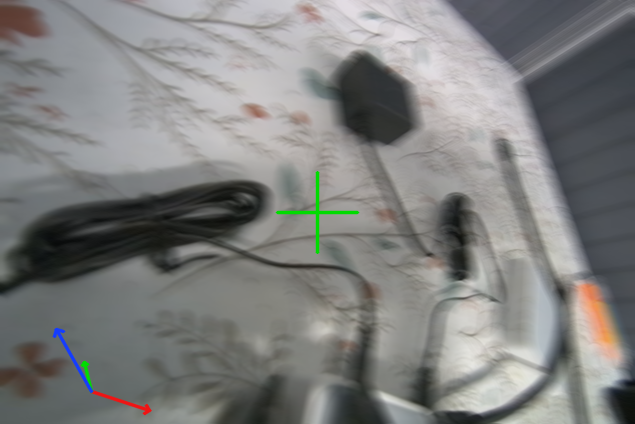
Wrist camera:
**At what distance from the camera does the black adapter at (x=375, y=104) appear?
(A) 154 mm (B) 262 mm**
A

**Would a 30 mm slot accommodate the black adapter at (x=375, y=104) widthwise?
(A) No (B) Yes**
A

